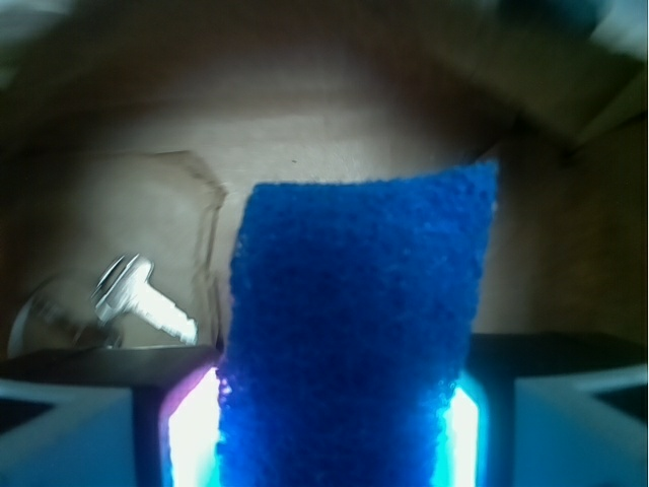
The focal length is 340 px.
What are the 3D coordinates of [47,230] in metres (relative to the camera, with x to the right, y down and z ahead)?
(-0.121, -0.008, 0.147)

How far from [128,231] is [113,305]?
0.114 ft

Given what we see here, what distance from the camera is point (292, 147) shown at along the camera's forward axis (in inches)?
6.05

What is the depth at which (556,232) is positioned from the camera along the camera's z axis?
0.148 meters

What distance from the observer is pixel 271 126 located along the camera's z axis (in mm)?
151

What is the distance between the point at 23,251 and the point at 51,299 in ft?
0.087

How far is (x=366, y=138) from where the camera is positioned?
15.2 cm

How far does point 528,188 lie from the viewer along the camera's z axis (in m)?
0.149

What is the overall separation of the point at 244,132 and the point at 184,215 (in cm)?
4.7

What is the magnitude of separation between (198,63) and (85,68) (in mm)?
42

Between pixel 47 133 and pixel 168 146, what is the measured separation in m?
0.053

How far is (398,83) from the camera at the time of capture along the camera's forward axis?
5.57 inches

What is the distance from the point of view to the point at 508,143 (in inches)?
5.73

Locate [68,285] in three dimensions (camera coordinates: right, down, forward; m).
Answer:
(-0.111, 0.017, 0.149)

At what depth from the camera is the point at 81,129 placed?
142 millimetres

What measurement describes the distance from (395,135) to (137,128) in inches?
4.60

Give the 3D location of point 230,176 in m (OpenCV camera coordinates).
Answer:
(-0.036, -0.033, 0.154)

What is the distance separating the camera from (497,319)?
15.8cm
